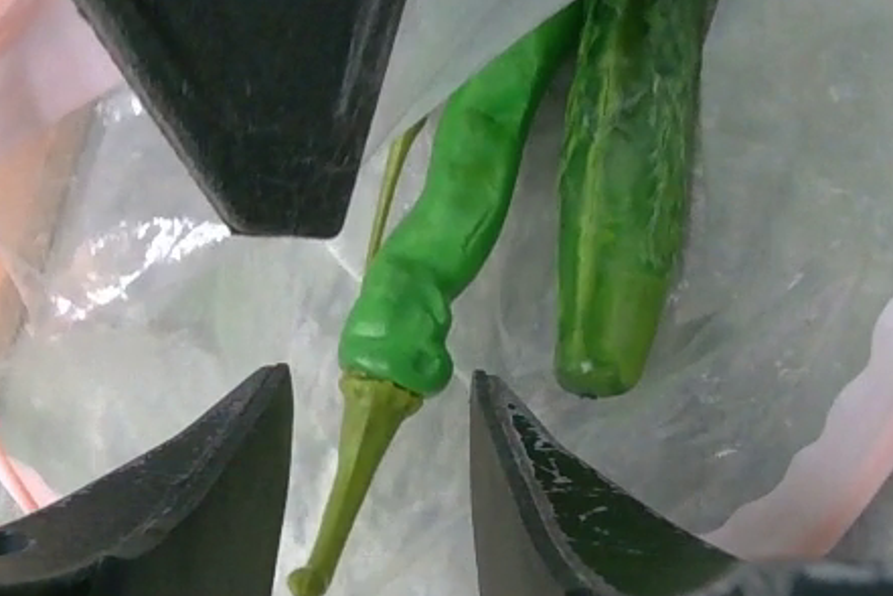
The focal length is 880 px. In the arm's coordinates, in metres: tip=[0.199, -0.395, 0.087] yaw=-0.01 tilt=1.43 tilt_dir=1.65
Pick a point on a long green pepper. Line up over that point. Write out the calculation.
Long green pepper: at (391, 351)
Spot straight below the gripper: (560, 494)
Gap right in the image ≈ -0.012 m
Gap up in the image ≈ 0.019 m
Image right, in the arm's axes = (cos(yaw), sin(yaw)) = (cos(-0.01), sin(-0.01)) = (1.000, -0.010)
Image up, in the arm's axes = (-sin(yaw), cos(yaw)) = (0.010, 1.000)
Move = gap right × image right + gap up × image up = -0.012 × (1.000, -0.010) + 0.019 × (0.010, 1.000) = (-0.012, 0.019) m
New position = tip + move = (0.199, -0.395) + (-0.012, 0.019) = (0.187, -0.376) m
Length of the move = √((-0.012)² + 0.019²) = 0.022 m
Lined up already (within 0.02 m)? 0.022 ≥ 0.02, so no
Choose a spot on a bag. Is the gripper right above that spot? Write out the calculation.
Bag: at (881, 27)
Spot straight below the gripper: (560, 494)
Gap right in the image ≈ 0.091 m
Gap up in the image ≈ 0.093 m
Image right, in the arm's axes = (cos(yaw), sin(yaw)) = (cos(-0.01), sin(-0.01)) = (1.000, -0.010)
Image up, in the arm's axes = (-sin(yaw), cos(yaw)) = (0.010, 1.000)
Move = gap right × image right + gap up × image up = 0.091 × (1.000, -0.010) + 0.093 × (0.010, 1.000) = (0.092, 0.092) m
New position = tip + move = (0.199, -0.395) + (0.092, 0.092) = (0.291, -0.303) m
Length of the move = √(0.092² + 0.092²) = 0.130 m
Lined up (within 0.02 m)? 0.130 ≥ 0.02, so no
